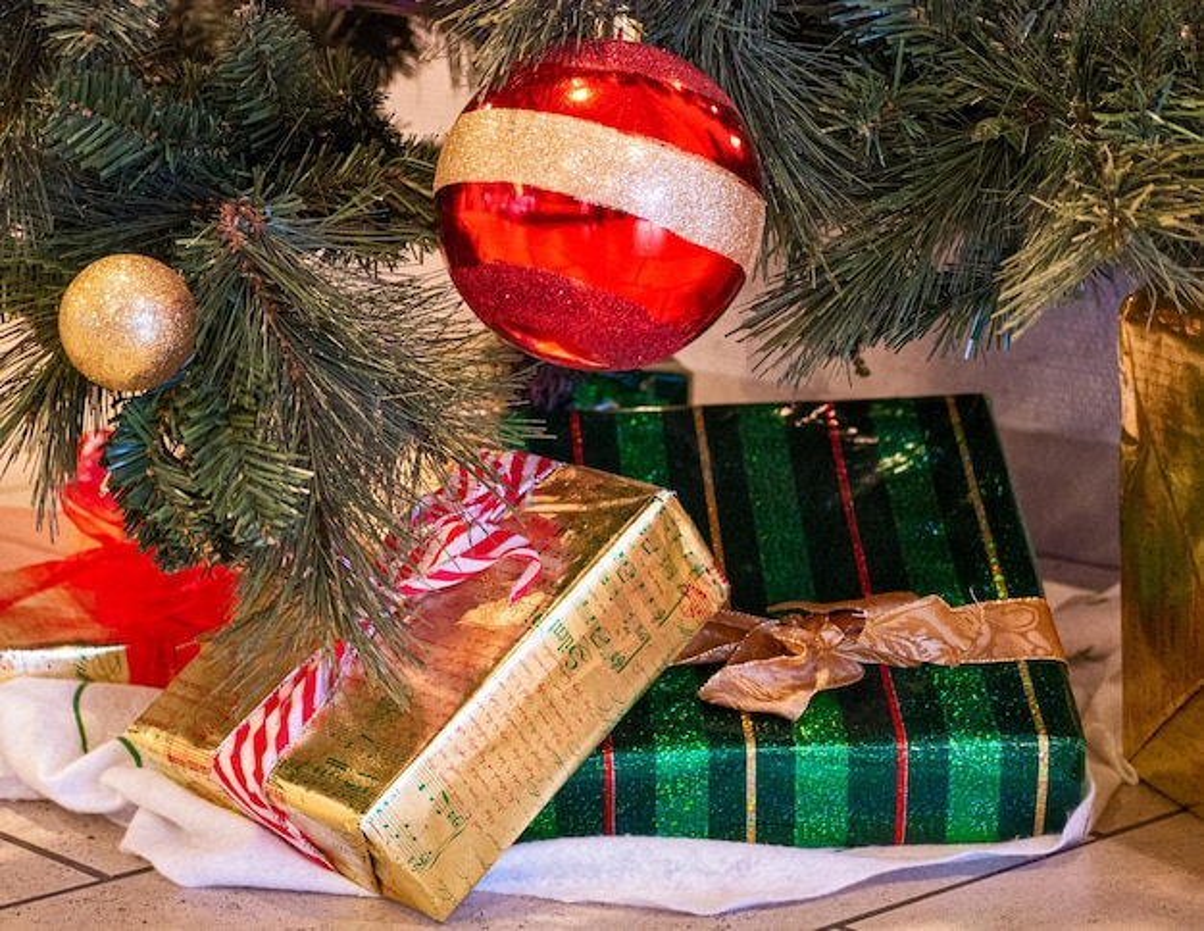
**In the real world, how wide is the gold glitter ornament ball at x=127, y=322?
(a) 60 mm
(b) 116 mm**
a

**In the real world, how wide is the red and gold ornament ball at x=601, y=206?
(a) 147 mm
(b) 291 mm**
a

**Longest side of the gold wrapped gift box at x=470, y=697 — how long?
(a) 40 mm
(b) 150 mm
(c) 289 mm
(d) 78 mm**
c

**hey which is further back, the gold glitter ornament ball at x=127, y=322 or the candy cane striped ribbon at x=418, y=576
(a) the candy cane striped ribbon
(b) the gold glitter ornament ball**
a

